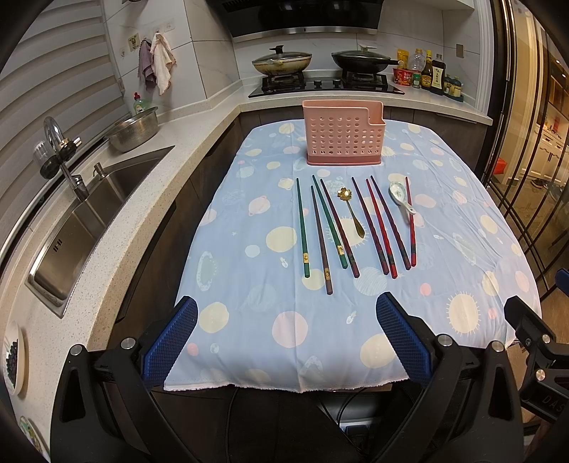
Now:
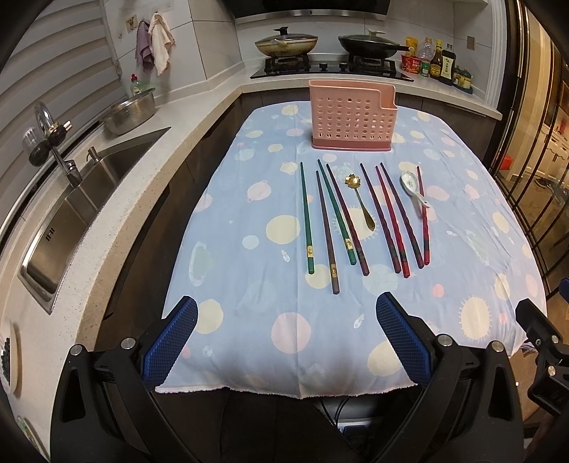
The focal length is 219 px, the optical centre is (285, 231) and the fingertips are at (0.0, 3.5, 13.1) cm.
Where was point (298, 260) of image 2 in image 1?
[295, 266]
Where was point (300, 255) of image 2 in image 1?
[297, 261]
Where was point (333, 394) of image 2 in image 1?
[330, 387]
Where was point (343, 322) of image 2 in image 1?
[337, 319]
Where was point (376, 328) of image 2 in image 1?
[368, 324]
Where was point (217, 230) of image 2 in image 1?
[221, 241]
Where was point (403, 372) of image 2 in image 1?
[396, 364]
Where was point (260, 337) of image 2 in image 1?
[262, 334]
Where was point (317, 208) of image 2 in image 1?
[311, 219]
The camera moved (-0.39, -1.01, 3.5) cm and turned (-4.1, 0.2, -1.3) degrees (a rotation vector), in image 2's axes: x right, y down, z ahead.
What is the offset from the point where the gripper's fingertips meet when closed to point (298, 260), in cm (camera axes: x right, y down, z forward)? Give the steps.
Same point in image 1: (295, 266)
Lens distortion: small
With the camera's turn undone = (295, 266) rotated by (4.1, -0.2, 1.3) degrees = (294, 250)
Parallax in y = 250 - 260 = -10 px
Pixels from centre = 250 - 231 = 19 px
Depth = (focal length * move down - pixels from centre * move ahead) / parallax = (219 * (-1.01) - 19 * 3.5) / (-10) = (-221.19 - 66.5) / (-10) = -287.69 / (-10) = 28.8 cm
Right of the camera = (x - centre x) * depth / focal length = (298 - 285) * 28.8 / 219 = 1.7 cm
Down from the camera = (y - centre y) * depth / focal length = (260 - 231) * 28.8 / 219 = 3.8 cm
From the fingertips = (right, down, depth) - fingertips = (1.7, 3.8, 28.8) - (0.0, 3.5, 13.1) = (1.7, 0.3, 15.7) cm
Between the fingers? no
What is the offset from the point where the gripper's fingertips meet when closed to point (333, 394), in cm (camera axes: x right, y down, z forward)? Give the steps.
Same point in image 1: (330, 387)
Lens distortion: too large to triangulate
Depth by eye: about 21.0 cm
Right of the camera: about 5.9 cm
Down from the camera: about 20.0 cm
From the fingertips = (right, down, depth) - fingertips = (5.9, 20.0, 21.0) - (0.0, 3.5, 13.1) = (5.9, 16.5, 7.9) cm
Between the fingers? no
